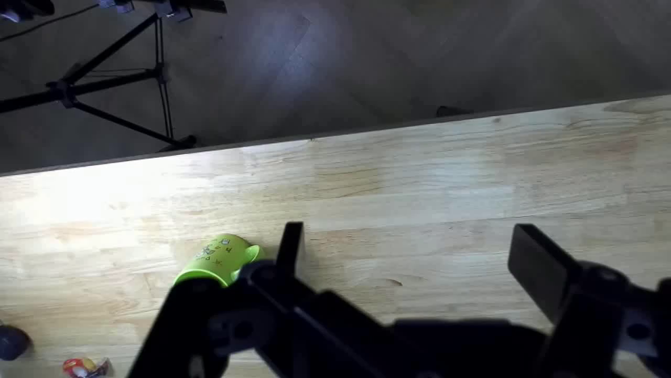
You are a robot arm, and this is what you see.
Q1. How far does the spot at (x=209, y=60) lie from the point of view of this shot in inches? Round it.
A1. 46 inches.

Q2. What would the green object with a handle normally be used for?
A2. Holding drinks

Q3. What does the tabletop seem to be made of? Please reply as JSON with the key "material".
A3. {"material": "wood"}

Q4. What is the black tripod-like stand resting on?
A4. The dark floor

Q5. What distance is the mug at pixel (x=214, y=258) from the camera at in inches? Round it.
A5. 21 inches.

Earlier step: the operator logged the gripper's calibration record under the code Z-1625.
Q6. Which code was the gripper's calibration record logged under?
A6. The gripper's calibration record was logged under the code Z-1625.

